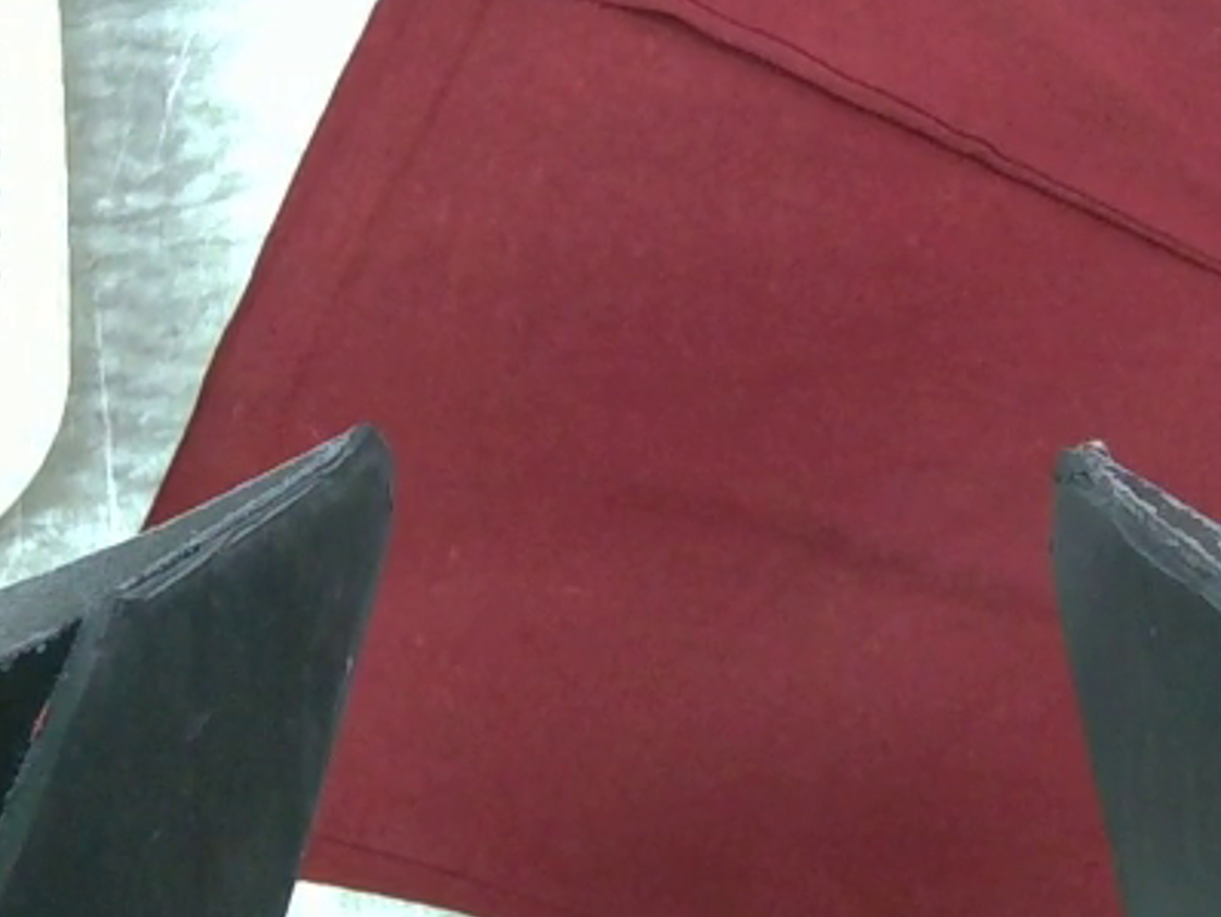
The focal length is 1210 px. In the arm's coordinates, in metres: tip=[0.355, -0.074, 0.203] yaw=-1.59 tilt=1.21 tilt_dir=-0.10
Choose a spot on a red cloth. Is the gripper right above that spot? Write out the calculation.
Red cloth: pixel (789, 167)
Where the gripper would land: (607, 609)
Error right in the image: about 0.048 m
Error up in the image: about 0.133 m
Image right, in the arm's axes = (cos(yaw), sin(yaw)) = (cos(-1.59), sin(-1.59)) = (-0.019, -1.000)
Image up, in the arm's axes = (-sin(yaw), cos(yaw)) = (1.000, -0.019)
Move = error right * image right + error up * image up = 0.048 * (-0.019, -1.000) + 0.133 * (1.000, -0.019) = (0.132, -0.051) m
Target = tip + move = (0.355, -0.074) + (0.132, -0.051) = (0.487, -0.125) m
Distance to move = sqrt(0.132^2 + (-0.051)^2) = 0.142 m
Lined up (within 0.02 m)? 0.142 >= 0.02, so no
